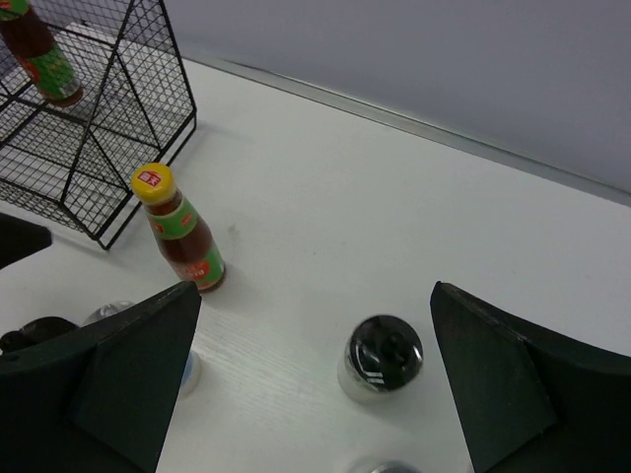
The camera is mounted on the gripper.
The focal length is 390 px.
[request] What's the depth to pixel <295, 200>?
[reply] 51.8 cm
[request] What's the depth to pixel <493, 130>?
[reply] 56.8 cm
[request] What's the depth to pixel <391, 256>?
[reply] 48.1 cm
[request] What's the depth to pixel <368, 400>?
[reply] 38.2 cm
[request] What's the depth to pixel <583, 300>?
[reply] 45.8 cm
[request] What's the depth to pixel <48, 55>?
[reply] 48.1 cm
